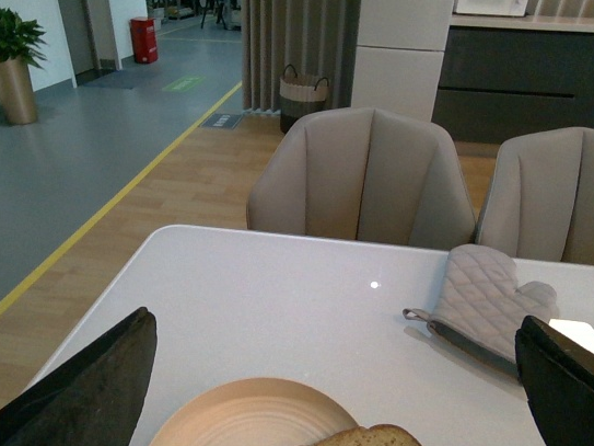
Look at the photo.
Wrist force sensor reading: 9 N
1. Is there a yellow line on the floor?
Yes, a yellow line runs along the floor on the left side.
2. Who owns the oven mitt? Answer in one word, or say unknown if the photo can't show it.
Unknown
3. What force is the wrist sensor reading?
The wrist force sensor reads 9 N.
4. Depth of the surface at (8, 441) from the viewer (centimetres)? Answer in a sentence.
It's about 6.0 centimeters away.
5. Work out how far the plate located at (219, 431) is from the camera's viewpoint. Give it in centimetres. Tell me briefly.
About 45.1 centimeters.
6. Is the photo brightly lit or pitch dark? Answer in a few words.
Fairly brightly lit
